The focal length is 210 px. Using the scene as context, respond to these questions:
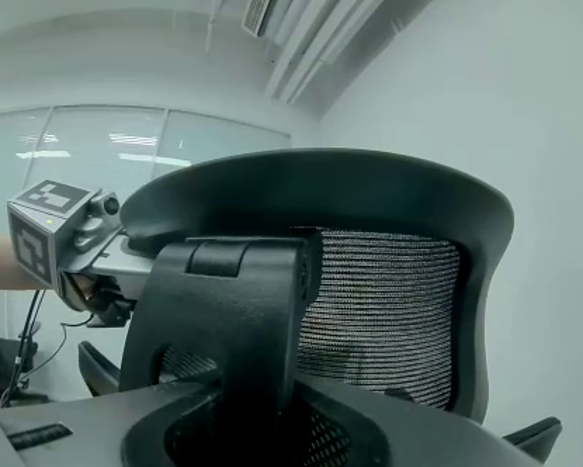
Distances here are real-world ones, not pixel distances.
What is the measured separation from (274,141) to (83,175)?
1.54 m

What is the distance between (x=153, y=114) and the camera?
1.38 meters

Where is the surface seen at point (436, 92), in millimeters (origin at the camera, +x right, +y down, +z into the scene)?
(722, -705, 874)

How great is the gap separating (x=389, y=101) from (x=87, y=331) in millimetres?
2451

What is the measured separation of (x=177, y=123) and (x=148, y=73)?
24.06 inches

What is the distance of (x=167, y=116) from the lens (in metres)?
1.42

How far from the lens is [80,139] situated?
1112mm

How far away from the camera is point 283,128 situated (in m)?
1.83

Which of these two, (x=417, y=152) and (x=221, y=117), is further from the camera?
(x=221, y=117)

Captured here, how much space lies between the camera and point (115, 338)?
3.387 ft

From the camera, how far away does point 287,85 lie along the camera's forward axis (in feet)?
5.58

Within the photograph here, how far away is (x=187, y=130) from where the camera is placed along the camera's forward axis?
1.48m

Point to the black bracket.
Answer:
[236,324]

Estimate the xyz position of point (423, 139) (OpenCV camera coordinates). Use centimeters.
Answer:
(65.2, -46.7, 94.9)

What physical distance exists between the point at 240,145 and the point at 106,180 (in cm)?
106.3

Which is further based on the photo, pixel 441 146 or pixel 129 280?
pixel 441 146

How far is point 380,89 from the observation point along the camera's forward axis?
4.120 ft

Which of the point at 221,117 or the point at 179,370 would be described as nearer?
the point at 179,370
